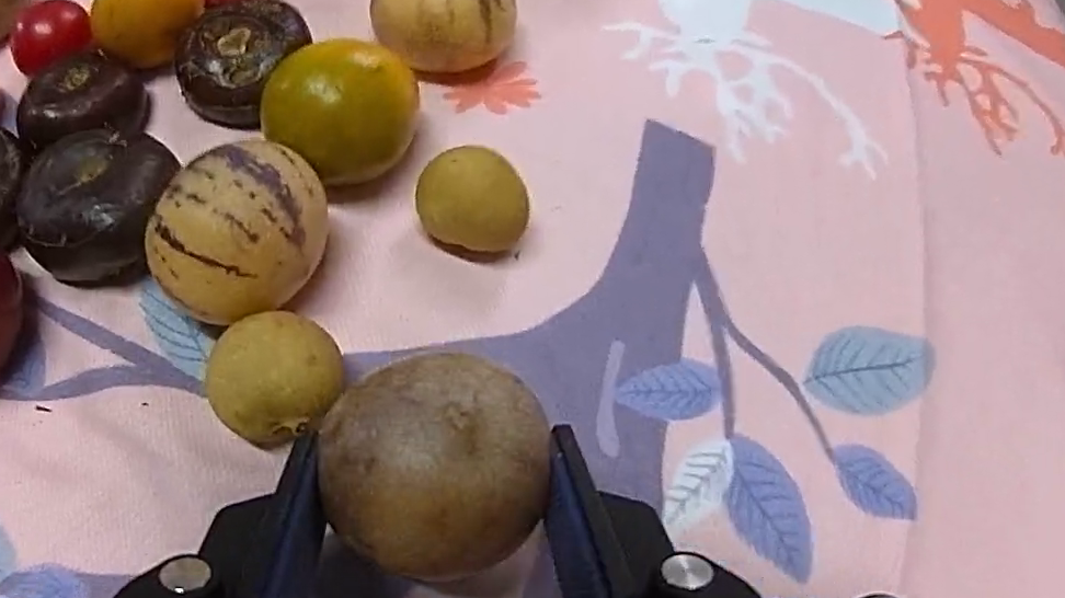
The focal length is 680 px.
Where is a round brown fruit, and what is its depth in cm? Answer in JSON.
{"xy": [435, 466], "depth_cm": 9.9}
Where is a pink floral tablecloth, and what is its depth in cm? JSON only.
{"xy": [833, 175], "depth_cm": 19.0}
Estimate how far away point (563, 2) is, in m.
0.233
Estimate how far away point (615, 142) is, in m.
0.193
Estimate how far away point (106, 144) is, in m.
0.158
